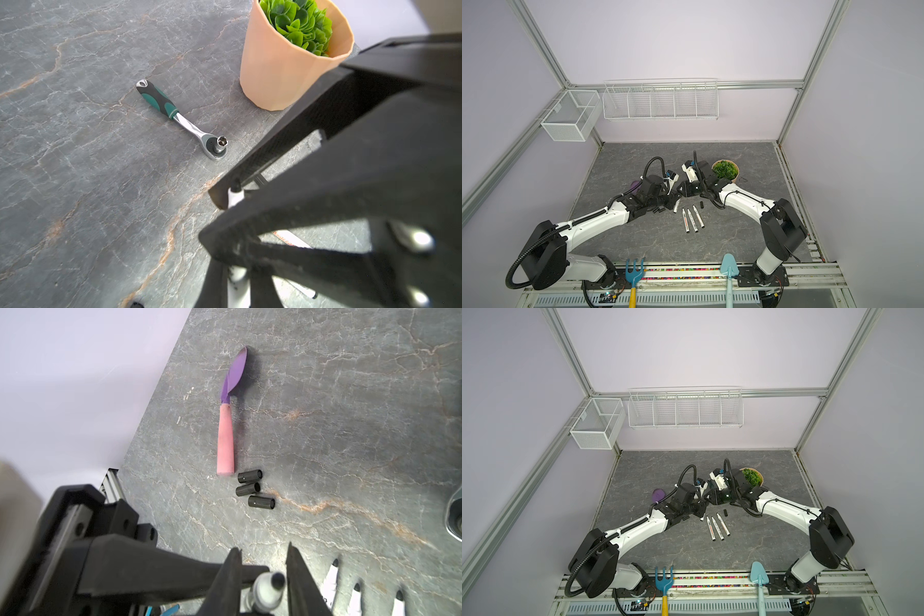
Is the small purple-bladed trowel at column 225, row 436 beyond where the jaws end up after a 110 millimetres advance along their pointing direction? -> Yes.
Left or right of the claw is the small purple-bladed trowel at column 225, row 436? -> Left.
